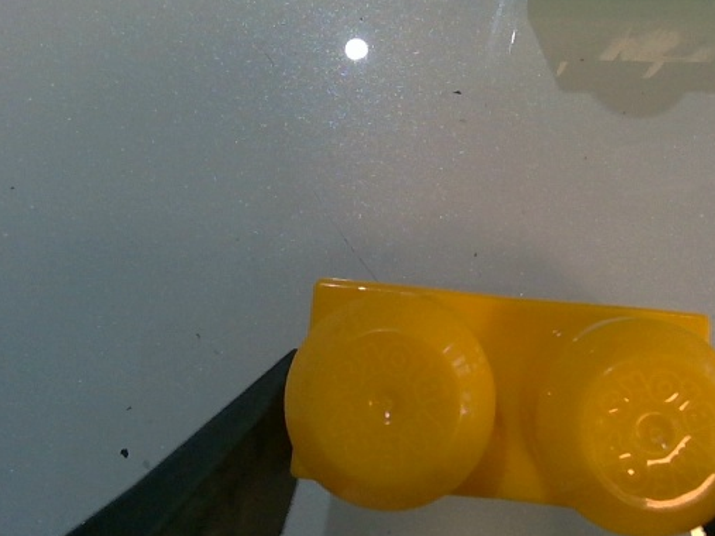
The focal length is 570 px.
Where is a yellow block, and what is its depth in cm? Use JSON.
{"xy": [604, 412], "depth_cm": 6.5}
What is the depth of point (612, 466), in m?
0.07
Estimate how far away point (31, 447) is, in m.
0.13
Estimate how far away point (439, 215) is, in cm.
13.2
